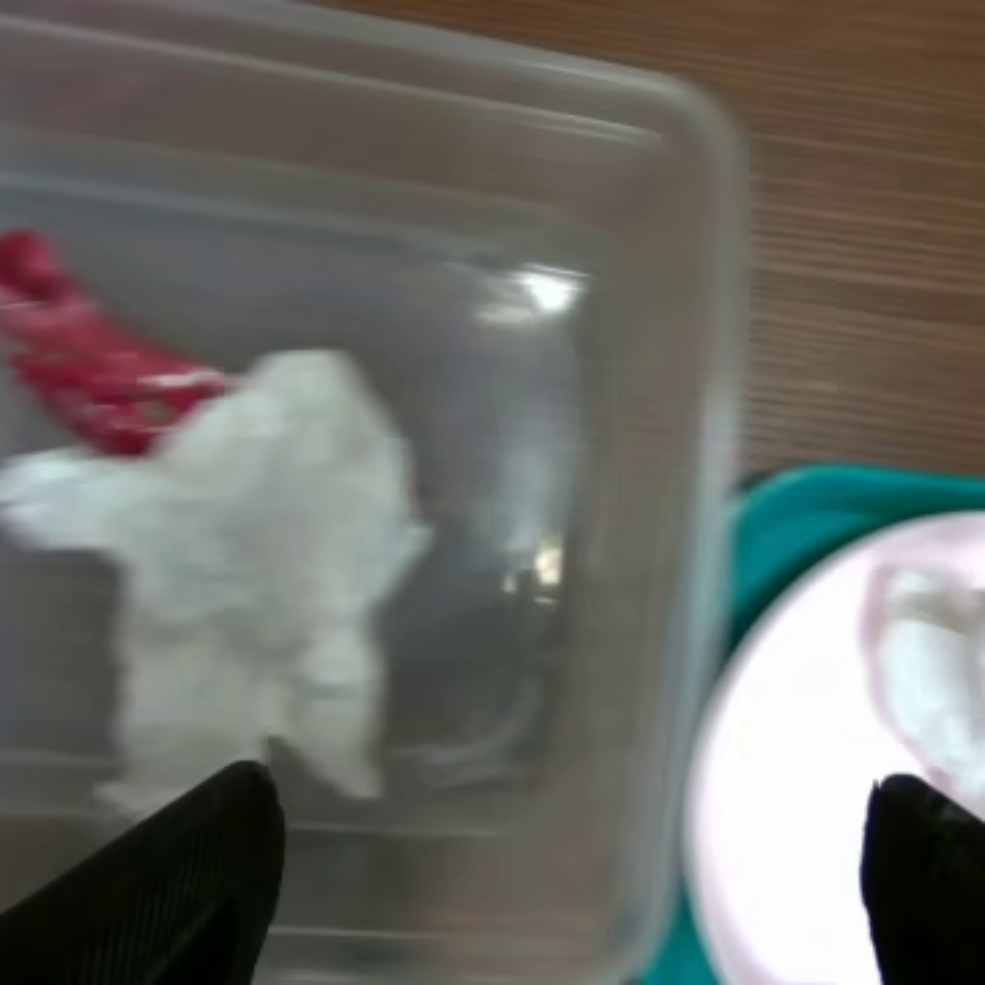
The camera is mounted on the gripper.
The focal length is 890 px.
The Euclidean distance from the gripper fingertips to the white napkin seen at (x=261, y=534) is 5.9 inches.
